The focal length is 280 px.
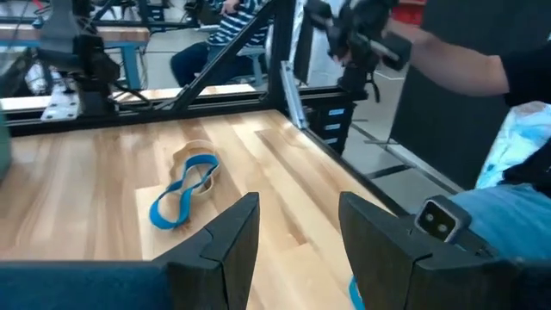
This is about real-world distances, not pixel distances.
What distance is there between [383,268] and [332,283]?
23.7cm

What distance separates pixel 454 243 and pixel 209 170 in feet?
1.050

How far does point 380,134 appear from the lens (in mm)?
2470

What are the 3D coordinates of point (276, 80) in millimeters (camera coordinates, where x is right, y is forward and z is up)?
(-1, 616, 170)

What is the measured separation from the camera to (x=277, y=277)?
28.5 cm

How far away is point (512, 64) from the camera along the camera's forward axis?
467 millimetres

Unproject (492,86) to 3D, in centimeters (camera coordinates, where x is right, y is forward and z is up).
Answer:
(37.9, 48.5, 12.5)

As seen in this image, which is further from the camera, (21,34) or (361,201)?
(21,34)

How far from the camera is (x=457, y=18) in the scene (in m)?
1.584

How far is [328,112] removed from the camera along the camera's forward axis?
715 millimetres

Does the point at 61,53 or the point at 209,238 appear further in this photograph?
the point at 61,53

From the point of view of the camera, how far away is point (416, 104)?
2.116 meters

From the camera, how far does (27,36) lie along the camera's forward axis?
115.0 cm

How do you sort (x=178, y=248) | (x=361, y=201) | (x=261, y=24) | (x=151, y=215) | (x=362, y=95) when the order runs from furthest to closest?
(x=362, y=95) > (x=261, y=24) > (x=151, y=215) > (x=361, y=201) > (x=178, y=248)

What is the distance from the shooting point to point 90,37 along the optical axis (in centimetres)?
43.4

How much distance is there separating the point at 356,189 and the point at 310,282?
0.180 metres

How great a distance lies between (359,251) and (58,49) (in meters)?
0.526
